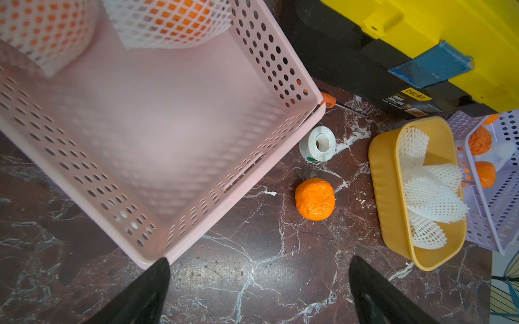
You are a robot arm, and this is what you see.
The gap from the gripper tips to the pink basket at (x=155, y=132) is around 21.3 cm.
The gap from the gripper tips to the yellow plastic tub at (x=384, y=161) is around 31.6 cm.
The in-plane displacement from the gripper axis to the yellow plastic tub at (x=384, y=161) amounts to 22.0 cm to the right and 5.5 cm down.
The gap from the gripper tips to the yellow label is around 36.8 cm.
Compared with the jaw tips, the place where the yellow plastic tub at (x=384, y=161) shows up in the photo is higher.
